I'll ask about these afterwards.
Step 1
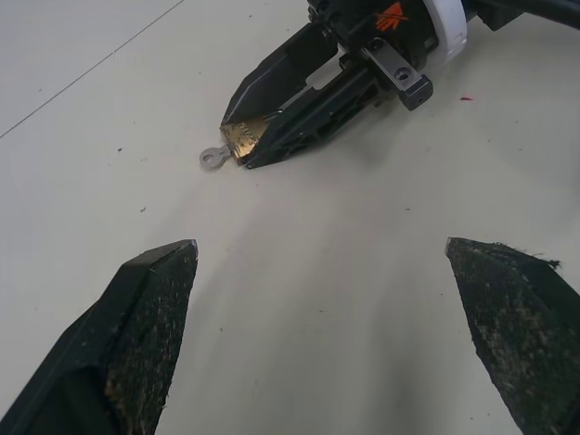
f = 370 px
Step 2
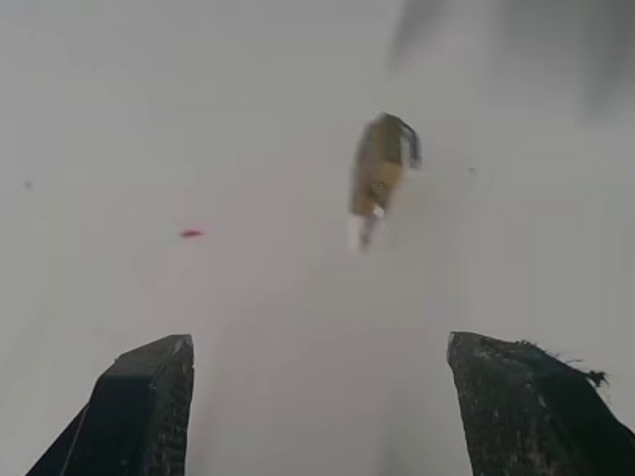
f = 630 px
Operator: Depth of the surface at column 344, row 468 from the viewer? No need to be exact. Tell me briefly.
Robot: Close to 0.14 metres.
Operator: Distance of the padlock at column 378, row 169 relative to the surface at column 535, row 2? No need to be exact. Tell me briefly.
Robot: approx 0.14 metres
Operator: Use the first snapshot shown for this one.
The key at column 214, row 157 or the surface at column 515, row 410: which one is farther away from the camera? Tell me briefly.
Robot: Probably the key at column 214, row 157.
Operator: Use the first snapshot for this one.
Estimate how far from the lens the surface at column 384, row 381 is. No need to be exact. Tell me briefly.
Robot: 0.13 metres.
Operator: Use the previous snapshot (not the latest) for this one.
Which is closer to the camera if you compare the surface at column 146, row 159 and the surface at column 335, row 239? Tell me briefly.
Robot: Going with the surface at column 335, row 239.
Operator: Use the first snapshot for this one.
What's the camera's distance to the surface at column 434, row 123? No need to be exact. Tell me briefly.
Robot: I'd estimate 0.20 metres.
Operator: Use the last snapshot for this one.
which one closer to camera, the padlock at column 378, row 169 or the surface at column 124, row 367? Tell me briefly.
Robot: Should be the surface at column 124, row 367.
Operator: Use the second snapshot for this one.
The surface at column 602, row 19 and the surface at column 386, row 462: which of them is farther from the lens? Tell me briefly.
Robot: the surface at column 602, row 19
